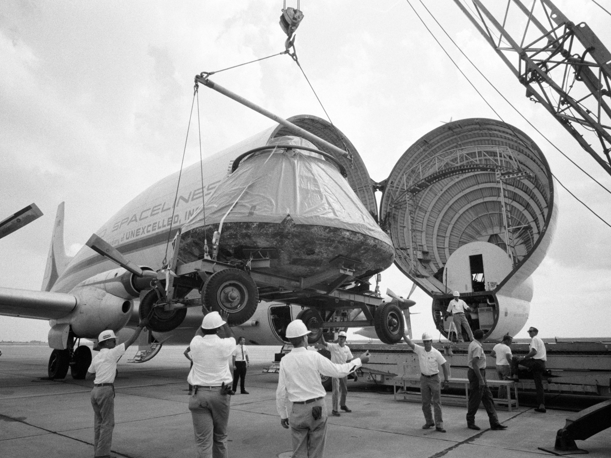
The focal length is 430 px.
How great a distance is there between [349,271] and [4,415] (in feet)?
22.2

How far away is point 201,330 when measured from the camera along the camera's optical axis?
4.96 m

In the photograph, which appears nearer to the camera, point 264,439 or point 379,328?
point 264,439

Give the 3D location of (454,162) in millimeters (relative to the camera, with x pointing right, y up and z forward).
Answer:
(6958, 3125, 20311)

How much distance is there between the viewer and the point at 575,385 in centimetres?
887

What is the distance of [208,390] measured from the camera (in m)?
4.29

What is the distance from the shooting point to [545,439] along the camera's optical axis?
20.3 feet

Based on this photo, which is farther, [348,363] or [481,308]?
[481,308]

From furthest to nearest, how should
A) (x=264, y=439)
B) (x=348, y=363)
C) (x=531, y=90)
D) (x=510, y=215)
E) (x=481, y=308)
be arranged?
(x=510, y=215)
(x=481, y=308)
(x=531, y=90)
(x=264, y=439)
(x=348, y=363)

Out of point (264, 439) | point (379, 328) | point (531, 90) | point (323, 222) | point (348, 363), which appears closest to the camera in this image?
point (348, 363)

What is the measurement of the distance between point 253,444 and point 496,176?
16640 mm

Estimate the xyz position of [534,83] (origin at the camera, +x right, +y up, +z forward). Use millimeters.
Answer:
(7142, 4540, 13619)

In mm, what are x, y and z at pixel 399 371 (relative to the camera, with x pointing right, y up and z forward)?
(2315, -3535, 10748)

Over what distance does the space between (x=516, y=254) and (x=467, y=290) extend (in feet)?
11.7

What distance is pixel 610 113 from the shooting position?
1249 centimetres

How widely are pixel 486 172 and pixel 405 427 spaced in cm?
1552

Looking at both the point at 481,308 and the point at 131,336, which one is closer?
the point at 131,336

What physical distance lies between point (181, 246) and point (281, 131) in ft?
26.4

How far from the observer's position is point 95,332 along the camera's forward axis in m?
12.8

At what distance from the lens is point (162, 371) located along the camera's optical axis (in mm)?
17716

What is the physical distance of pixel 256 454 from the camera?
5270 mm

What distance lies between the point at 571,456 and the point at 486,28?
12.6 meters

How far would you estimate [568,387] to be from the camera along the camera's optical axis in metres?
8.99
